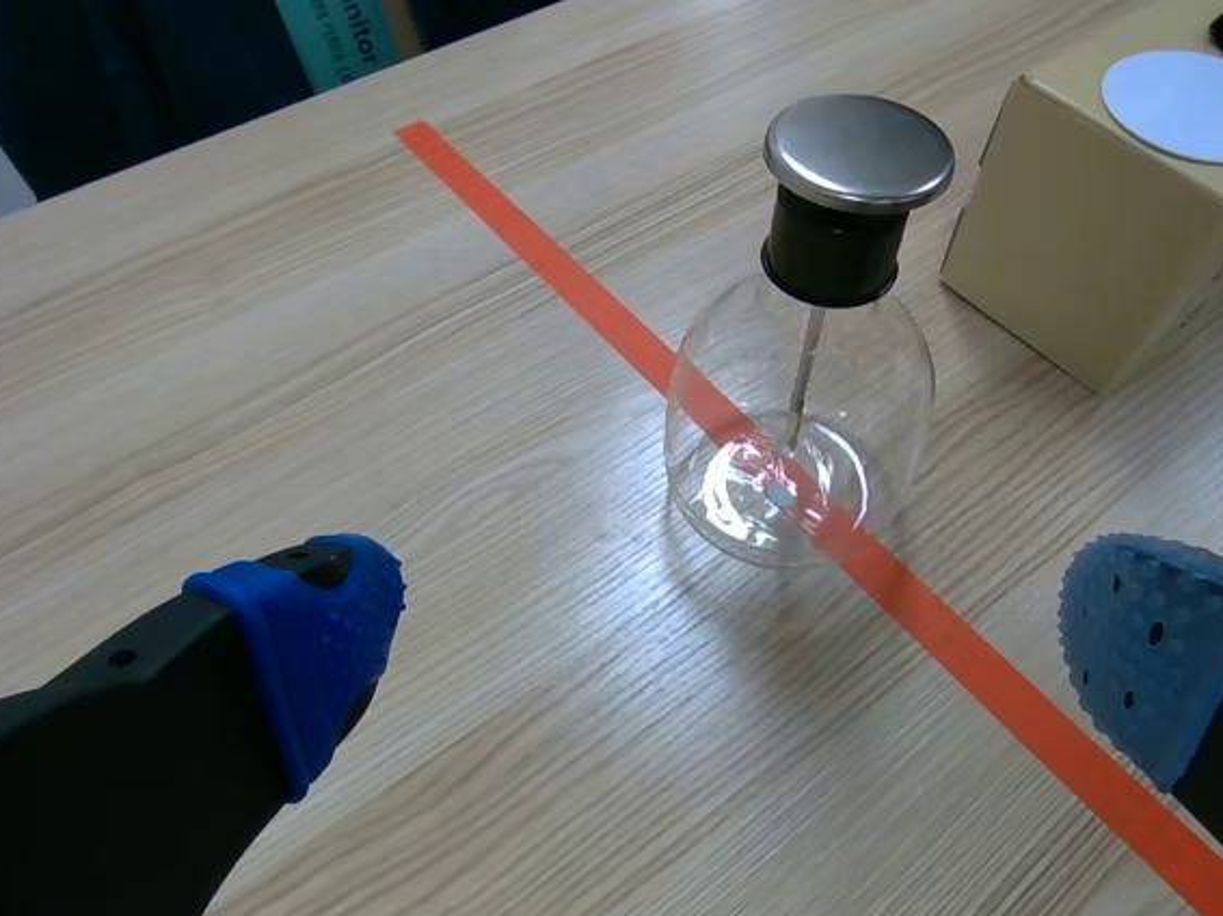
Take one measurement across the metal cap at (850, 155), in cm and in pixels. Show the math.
True size ≈ 4.8 cm
Opposite edges: (765, 155), (953, 155)
Size in pixels = 953 - 765 = 188 px
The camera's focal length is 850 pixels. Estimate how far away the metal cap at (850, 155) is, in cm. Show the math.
Depth = focal length * true size / size in pixels = 850 * 4.8 / 188 = 21.7 cm
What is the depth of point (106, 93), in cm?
49.4
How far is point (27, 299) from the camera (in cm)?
40.9
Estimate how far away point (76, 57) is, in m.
0.48
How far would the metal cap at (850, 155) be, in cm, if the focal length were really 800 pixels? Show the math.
Depth = focal length * true size / size in pixels = 800 * 4.8 / 188 = 20.4 cm
